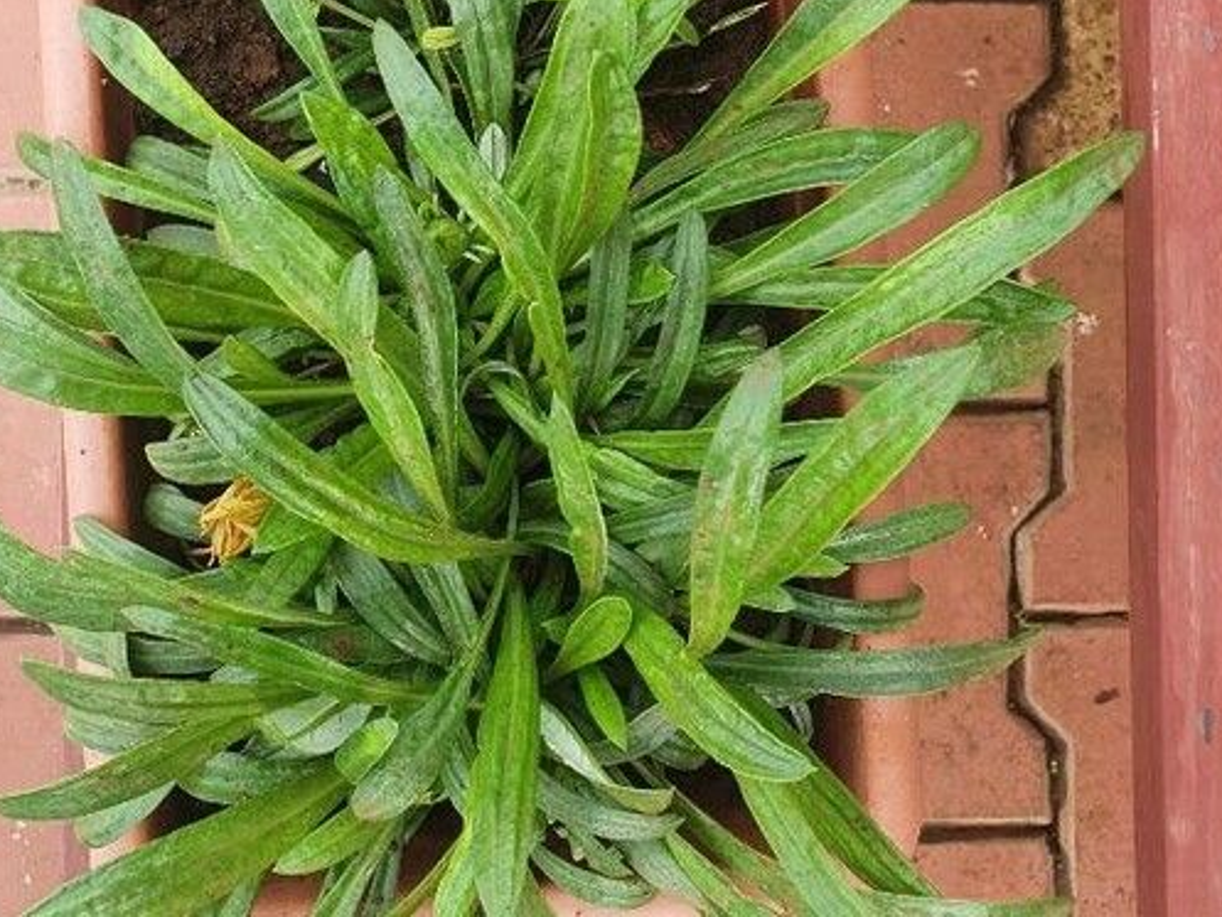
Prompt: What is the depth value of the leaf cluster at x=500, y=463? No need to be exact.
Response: roughly 0.78 meters

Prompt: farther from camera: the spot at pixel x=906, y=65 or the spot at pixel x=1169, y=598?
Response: the spot at pixel x=906, y=65

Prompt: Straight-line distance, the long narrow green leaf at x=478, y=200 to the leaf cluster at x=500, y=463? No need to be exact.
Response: roughly 0.09 meters

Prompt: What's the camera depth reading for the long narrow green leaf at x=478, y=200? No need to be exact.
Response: roughly 0.73 meters

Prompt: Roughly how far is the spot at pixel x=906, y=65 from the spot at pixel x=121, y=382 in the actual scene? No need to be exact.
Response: roughly 0.45 meters

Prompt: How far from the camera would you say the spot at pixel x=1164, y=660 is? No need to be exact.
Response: roughly 0.75 meters

